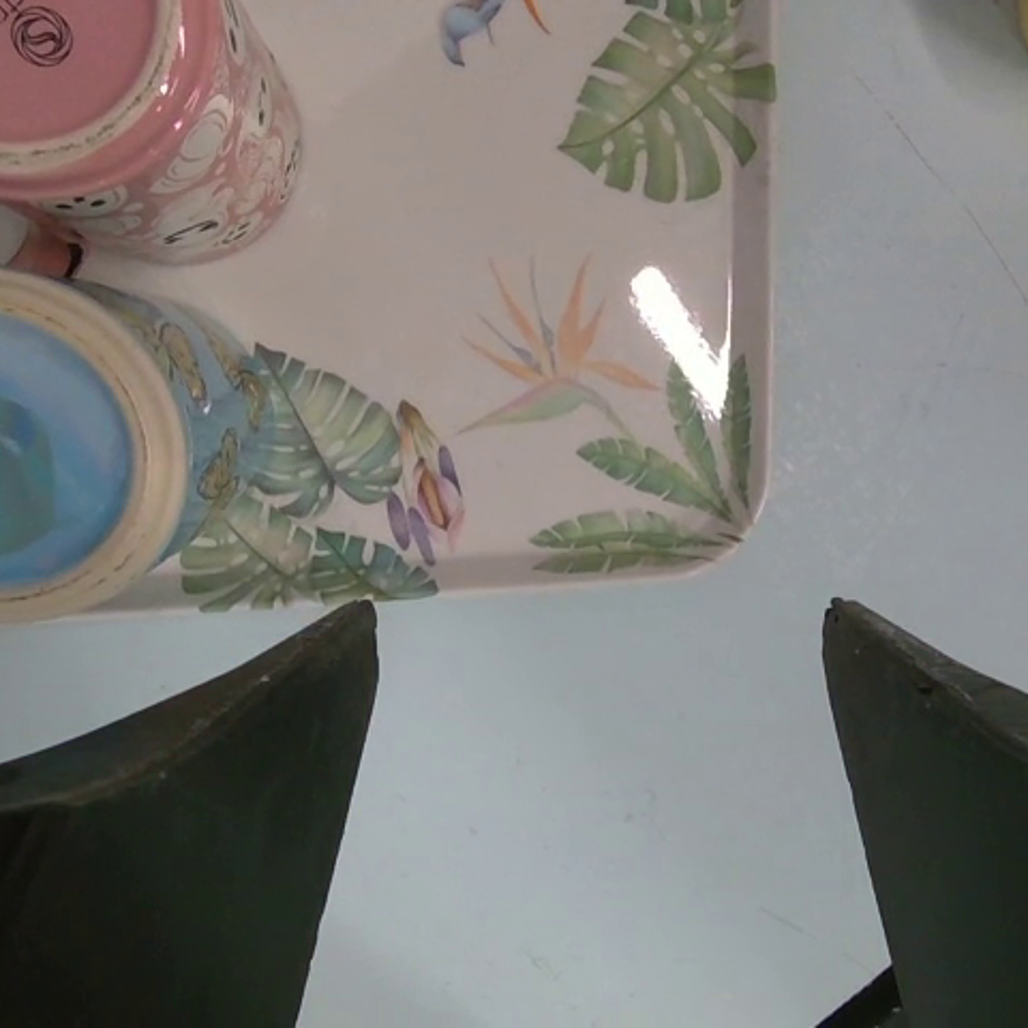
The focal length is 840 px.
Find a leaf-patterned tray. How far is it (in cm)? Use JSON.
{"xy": [504, 300], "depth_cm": 31.9}
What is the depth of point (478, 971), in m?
0.369
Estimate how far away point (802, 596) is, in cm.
36.9
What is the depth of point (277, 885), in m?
0.104
